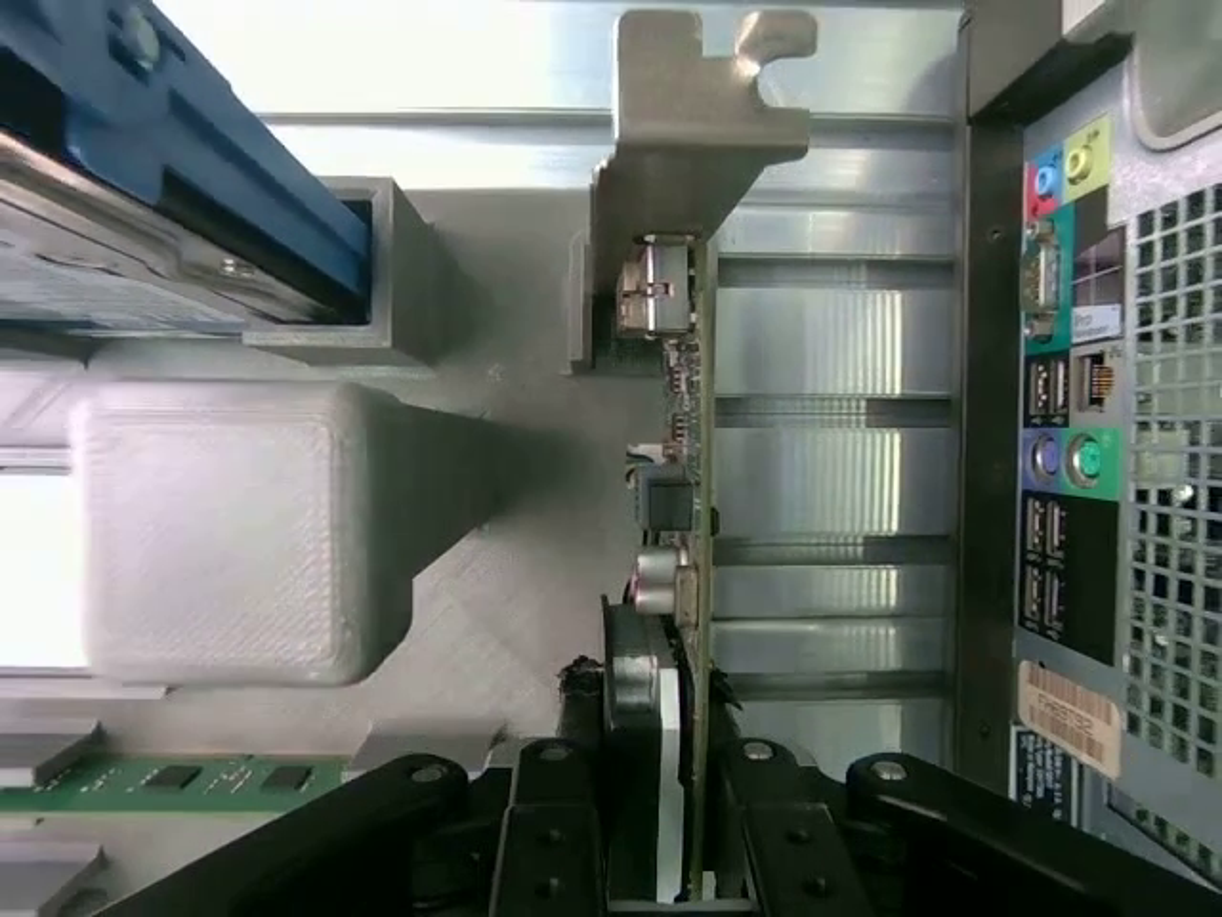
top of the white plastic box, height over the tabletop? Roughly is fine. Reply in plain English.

It reaches 142 mm.

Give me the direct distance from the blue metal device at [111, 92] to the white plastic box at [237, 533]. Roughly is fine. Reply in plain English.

Approximately 51 mm.

